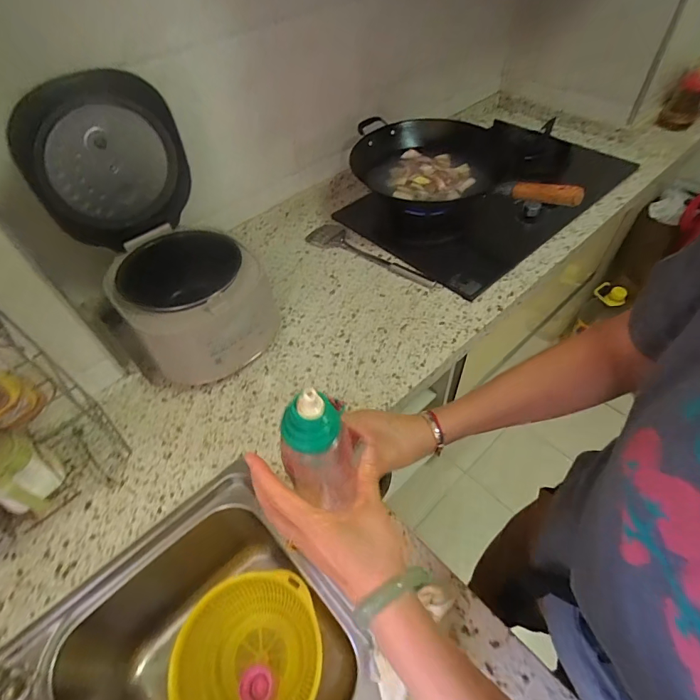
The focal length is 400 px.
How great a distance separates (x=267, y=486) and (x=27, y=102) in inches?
22.90

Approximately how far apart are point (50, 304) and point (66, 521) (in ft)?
1.038

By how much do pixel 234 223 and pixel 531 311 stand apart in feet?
4.073

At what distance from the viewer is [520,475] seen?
1.274m

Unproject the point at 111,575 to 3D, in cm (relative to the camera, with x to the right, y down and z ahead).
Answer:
(-32.1, 30.3, 54.3)

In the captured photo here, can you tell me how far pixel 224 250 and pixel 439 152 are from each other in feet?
1.980

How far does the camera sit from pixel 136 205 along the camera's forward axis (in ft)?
2.319

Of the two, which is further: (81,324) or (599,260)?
(599,260)

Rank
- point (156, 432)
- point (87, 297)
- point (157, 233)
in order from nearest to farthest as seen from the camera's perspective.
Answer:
point (156, 432), point (157, 233), point (87, 297)

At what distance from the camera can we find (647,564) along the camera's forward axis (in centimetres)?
26.5

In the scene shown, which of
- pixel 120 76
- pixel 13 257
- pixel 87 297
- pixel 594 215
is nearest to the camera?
pixel 13 257

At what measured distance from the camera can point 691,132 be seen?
1222 millimetres

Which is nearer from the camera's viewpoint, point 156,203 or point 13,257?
point 13,257

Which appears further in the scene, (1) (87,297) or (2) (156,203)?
(1) (87,297)

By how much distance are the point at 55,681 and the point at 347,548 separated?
452mm

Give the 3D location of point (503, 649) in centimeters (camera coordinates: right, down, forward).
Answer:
(17.8, 34.8, 46.8)

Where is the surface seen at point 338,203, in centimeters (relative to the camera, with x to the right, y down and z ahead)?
(-3.0, -40.3, 111.1)

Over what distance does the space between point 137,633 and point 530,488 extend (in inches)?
43.24

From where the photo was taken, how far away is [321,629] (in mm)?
605

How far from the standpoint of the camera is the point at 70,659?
49.9cm

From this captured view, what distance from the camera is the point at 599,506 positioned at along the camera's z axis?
324 mm

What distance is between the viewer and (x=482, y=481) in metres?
1.298

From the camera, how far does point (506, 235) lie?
3.286ft
